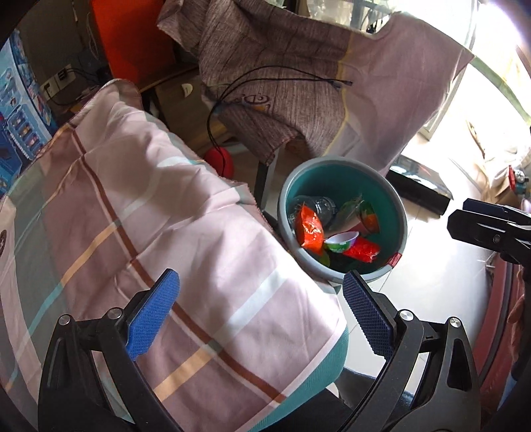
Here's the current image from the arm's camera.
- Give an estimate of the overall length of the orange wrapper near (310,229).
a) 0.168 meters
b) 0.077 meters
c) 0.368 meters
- b
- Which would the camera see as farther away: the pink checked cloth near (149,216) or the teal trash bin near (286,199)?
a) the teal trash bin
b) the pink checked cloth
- a
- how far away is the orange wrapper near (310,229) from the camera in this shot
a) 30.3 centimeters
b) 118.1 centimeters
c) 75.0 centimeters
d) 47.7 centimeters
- a
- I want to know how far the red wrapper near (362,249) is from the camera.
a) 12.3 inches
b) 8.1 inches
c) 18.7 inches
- a
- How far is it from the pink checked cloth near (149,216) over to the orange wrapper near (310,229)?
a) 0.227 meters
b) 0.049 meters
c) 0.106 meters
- a
